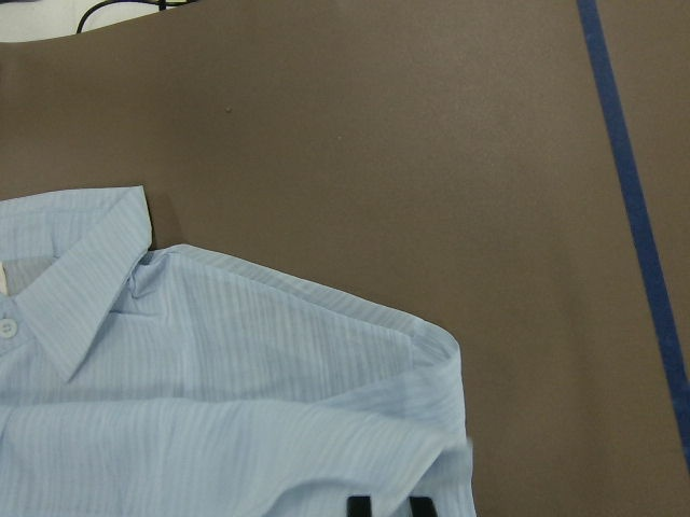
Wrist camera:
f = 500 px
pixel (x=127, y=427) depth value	10.4 inches.
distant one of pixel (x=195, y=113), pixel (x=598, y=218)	Pixel (x=195, y=113).
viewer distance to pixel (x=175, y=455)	10.1 inches.
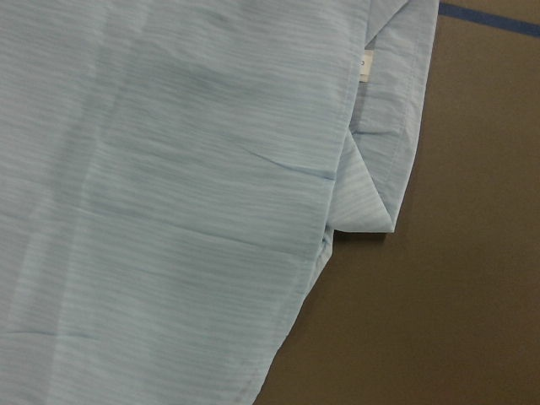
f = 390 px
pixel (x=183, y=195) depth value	10.0 inches.
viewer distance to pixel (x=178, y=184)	10.0 inches.
